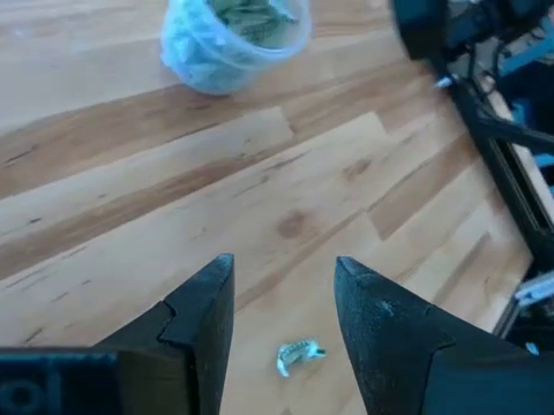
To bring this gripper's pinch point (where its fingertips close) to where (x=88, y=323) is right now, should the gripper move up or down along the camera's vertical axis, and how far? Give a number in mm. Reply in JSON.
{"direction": "down", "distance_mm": 52}

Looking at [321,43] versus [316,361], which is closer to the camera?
[316,361]

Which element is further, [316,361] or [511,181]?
[511,181]

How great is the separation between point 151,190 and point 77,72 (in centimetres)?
10.1

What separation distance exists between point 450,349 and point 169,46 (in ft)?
0.985

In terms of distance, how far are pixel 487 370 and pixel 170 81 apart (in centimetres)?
31.0

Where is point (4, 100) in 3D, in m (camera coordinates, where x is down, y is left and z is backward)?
(-0.069, 0.176, -0.229)

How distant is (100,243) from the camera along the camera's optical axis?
0.792 ft

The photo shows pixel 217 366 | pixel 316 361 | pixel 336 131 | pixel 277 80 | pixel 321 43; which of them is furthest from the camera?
pixel 321 43

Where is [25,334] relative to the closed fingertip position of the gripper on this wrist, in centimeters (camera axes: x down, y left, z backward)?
(5.3, 14.8, -9.5)

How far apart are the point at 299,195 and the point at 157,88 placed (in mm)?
156

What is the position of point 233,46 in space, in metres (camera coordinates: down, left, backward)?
(-0.111, 0.030, -0.257)

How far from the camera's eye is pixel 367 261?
38.6 centimetres

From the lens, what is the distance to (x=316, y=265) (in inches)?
13.58

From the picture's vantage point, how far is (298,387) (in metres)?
0.299

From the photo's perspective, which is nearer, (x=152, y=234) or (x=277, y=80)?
(x=152, y=234)

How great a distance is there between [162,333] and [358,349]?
4.9 cm

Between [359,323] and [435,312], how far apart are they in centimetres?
1.9

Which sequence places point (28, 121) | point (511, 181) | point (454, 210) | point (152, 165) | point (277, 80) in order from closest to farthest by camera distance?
point (28, 121) < point (152, 165) < point (277, 80) < point (454, 210) < point (511, 181)

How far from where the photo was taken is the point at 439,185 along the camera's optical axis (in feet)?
1.664

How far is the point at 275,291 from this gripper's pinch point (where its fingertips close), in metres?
0.207

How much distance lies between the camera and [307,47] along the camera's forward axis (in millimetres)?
424

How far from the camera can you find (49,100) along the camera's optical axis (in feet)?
0.807

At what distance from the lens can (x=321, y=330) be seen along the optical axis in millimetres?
328

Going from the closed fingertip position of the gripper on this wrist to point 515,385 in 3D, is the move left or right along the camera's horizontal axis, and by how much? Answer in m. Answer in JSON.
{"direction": "right", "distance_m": 0.024}

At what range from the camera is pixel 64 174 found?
0.785 ft

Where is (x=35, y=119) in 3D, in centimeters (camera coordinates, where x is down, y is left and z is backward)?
(-5.9, 16.0, -23.7)
